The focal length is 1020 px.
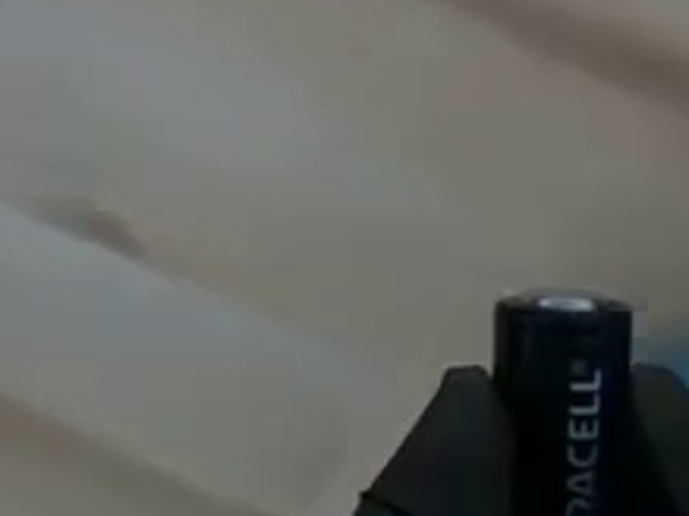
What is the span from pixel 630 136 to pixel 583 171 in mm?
14

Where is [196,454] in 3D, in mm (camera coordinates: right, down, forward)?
(-34, 47, 252)

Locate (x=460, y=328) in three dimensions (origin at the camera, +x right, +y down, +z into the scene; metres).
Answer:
(0.028, 0.017, 0.244)

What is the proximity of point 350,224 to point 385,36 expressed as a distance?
4.4 centimetres

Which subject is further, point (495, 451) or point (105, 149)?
point (105, 149)

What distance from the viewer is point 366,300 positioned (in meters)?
0.24

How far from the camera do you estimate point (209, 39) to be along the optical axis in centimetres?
24.0

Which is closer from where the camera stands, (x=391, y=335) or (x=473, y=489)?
(x=473, y=489)

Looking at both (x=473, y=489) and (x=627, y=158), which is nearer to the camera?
(x=473, y=489)

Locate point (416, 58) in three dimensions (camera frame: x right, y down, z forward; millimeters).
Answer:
(17, -46, 237)

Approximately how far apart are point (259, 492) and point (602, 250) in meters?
0.10

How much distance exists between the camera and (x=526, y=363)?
90 millimetres

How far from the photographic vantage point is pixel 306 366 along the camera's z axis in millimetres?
248

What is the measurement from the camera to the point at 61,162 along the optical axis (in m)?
0.25

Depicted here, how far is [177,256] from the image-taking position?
24.7 cm

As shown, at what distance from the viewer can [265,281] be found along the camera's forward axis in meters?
0.25

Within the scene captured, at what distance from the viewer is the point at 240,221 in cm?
24.4

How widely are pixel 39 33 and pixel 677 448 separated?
0.20 m

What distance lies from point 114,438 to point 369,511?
0.19 m

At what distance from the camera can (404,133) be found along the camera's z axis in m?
0.24

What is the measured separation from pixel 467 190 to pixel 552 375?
0.15 m
